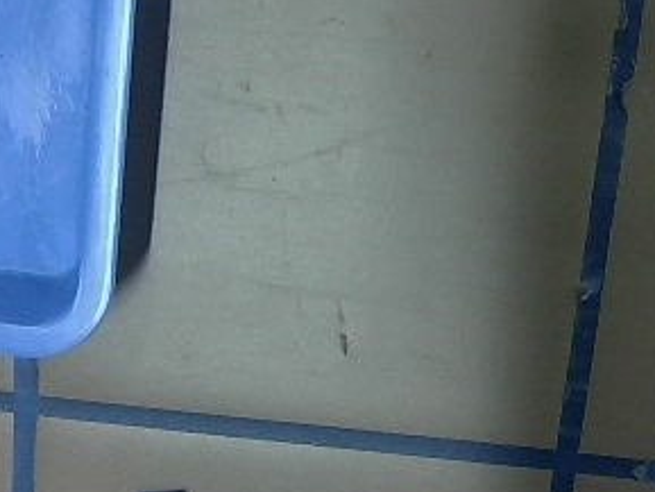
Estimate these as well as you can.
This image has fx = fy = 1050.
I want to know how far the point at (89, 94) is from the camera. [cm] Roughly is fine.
Roughly 44 centimetres.
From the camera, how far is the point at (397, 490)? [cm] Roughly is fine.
Roughly 49 centimetres.
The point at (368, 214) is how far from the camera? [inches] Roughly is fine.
Roughly 18 inches.
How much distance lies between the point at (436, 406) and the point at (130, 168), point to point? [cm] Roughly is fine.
Roughly 17 centimetres.
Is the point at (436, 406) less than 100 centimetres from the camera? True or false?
True.
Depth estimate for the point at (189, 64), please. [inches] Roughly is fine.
Roughly 17 inches.
